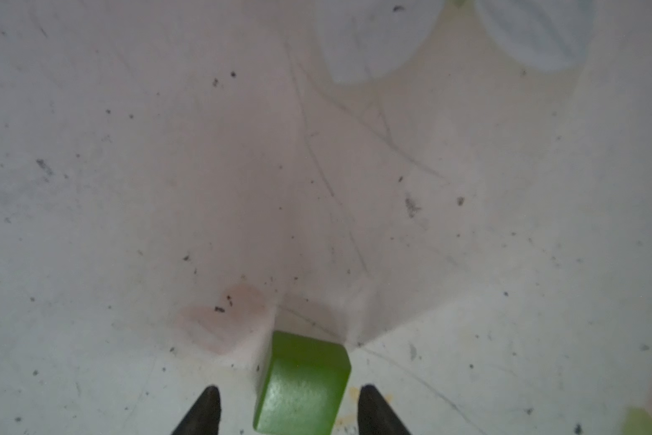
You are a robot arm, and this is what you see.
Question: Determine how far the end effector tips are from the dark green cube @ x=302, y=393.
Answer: 6 mm.

